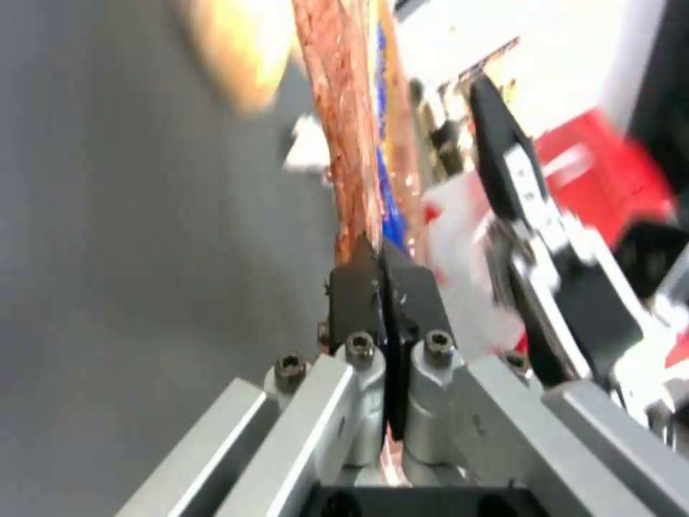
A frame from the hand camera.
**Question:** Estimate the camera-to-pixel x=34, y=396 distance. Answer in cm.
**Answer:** 11.3

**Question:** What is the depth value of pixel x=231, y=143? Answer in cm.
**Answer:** 25.0

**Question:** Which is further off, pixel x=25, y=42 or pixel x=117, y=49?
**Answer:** pixel x=117, y=49

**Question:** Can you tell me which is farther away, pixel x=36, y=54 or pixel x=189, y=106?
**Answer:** pixel x=189, y=106

